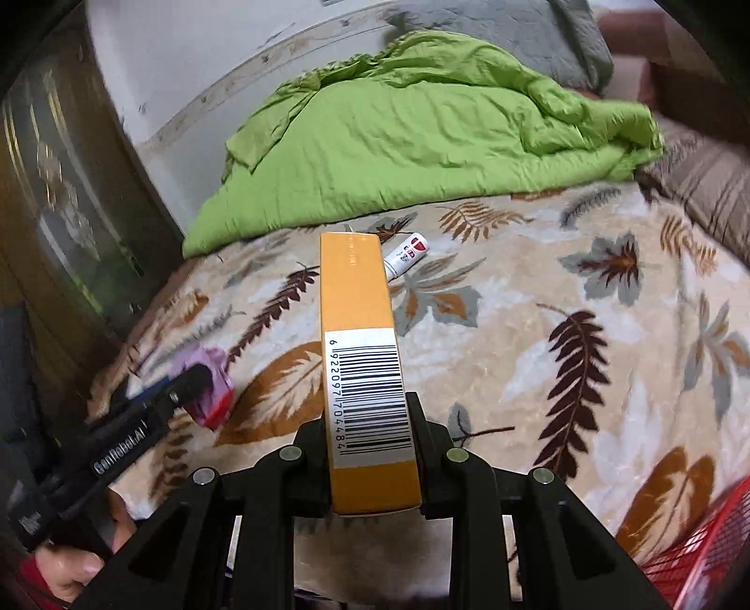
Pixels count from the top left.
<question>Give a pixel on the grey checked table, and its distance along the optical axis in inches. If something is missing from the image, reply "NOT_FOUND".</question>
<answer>NOT_FOUND</answer>
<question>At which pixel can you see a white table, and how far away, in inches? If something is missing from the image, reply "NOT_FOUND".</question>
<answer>NOT_FOUND</answer>
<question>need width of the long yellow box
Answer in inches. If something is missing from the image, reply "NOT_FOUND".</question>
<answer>Approx. 1.0 inches</answer>
